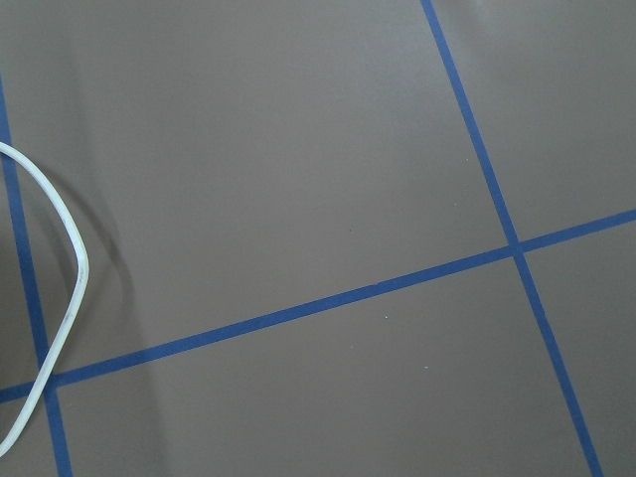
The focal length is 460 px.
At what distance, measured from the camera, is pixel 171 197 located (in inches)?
15.45

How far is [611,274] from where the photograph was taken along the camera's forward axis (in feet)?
1.38

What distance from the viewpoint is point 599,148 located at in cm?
44.4

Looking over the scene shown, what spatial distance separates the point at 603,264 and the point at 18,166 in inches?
20.47

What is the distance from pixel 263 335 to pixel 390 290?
113 mm

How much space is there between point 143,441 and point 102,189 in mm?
206

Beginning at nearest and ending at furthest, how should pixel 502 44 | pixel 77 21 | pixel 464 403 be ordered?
pixel 464 403, pixel 77 21, pixel 502 44

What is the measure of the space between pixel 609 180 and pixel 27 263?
1.712ft

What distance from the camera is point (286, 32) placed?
1.419 ft

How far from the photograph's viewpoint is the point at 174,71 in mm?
414

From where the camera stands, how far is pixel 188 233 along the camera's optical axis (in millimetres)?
389

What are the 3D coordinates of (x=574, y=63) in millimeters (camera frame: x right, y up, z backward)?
(256, 177, -459)

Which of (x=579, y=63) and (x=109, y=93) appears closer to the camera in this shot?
(x=109, y=93)

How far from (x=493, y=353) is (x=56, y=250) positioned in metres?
0.37

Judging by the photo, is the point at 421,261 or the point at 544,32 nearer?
the point at 421,261

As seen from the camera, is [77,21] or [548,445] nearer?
[548,445]

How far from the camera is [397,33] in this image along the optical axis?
1.459 ft

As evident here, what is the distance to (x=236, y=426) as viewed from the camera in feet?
1.20

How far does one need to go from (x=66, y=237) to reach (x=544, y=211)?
0.42 metres

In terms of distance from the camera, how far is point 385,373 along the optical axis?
38.3 centimetres

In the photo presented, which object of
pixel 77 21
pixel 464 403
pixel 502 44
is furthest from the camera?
pixel 502 44

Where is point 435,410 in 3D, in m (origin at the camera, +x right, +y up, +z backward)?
(0.097, -0.141, -0.382)

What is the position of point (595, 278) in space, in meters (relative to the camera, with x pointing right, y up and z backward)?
(0.252, -0.035, -0.418)
